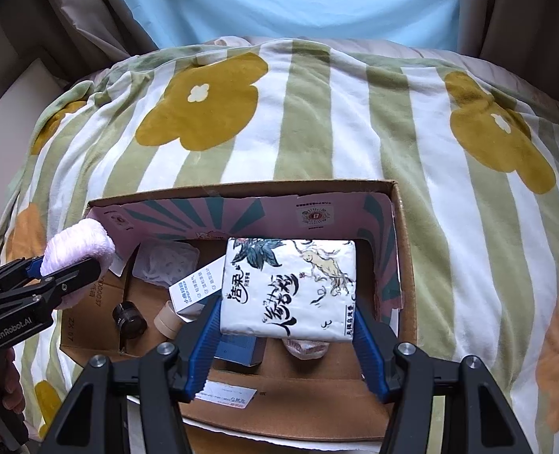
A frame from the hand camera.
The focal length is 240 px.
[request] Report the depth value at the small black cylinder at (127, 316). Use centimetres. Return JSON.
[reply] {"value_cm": 22.6}
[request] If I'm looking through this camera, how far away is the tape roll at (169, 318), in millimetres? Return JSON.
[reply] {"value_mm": 217}
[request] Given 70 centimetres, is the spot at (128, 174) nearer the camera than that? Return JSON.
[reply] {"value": true}
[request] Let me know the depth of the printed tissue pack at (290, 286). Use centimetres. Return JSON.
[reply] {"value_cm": 10.3}
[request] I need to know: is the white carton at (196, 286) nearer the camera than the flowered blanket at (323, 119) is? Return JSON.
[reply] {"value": true}
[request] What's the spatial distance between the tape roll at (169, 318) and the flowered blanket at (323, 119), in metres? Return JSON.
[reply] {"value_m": 0.319}
